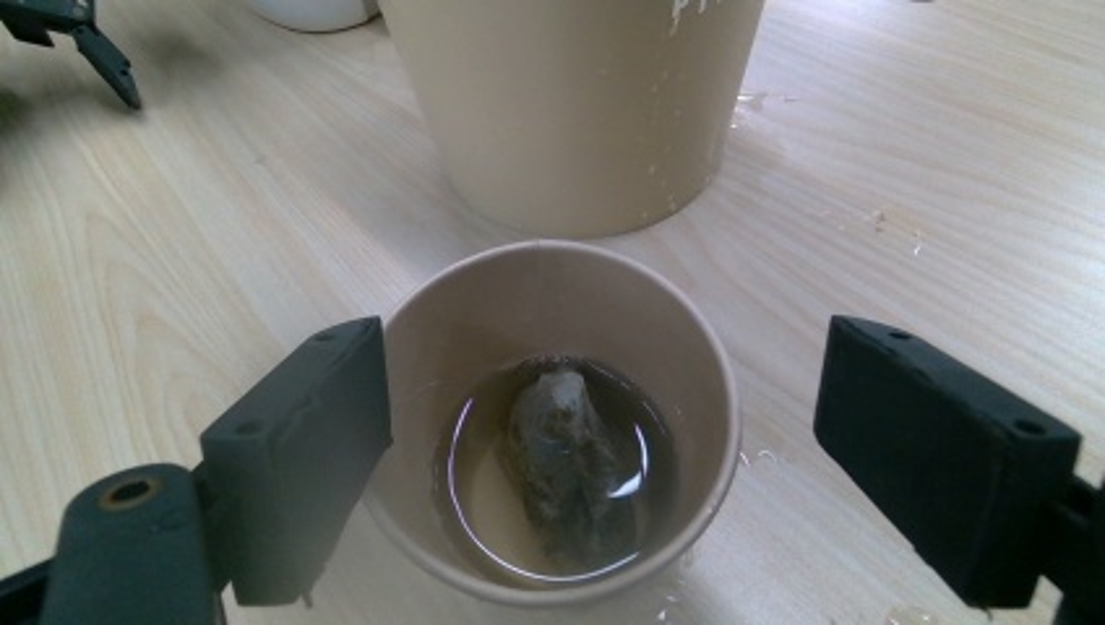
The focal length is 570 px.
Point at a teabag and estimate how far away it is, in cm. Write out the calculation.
Location: (566, 464)
Edges: (538, 382), (609, 561)
Span in pixels = sqrt((609 - 538)^2 + (561 - 382)^2) = 193 px
Physical span: about 4.7 cm
Distance from the camera = focal length * physical span / span in pixels = 570 * 4.7 / 193 = 13.9 cm
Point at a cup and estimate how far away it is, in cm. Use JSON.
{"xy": [543, 298], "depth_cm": 14.0}
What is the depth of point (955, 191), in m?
0.240
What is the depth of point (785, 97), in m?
0.285
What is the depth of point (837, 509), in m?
0.169
